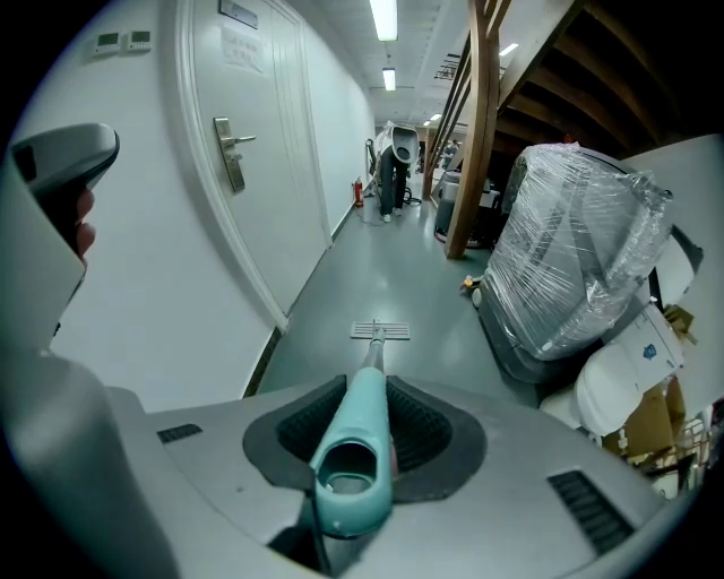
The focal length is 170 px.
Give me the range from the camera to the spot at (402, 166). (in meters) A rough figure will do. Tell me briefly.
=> 2.1m or so.
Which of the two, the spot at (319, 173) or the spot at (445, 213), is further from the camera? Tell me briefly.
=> The spot at (445, 213).
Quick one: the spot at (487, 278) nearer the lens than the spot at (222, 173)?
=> No
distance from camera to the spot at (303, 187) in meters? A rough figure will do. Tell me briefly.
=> 1.3m, roughly.
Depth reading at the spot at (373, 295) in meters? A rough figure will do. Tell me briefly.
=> Looks like 1.4m.
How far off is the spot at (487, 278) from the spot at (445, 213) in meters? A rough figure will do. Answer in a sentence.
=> My estimate is 1.1m.
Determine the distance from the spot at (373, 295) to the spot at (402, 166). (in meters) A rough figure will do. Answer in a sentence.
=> The distance is about 2.0m.
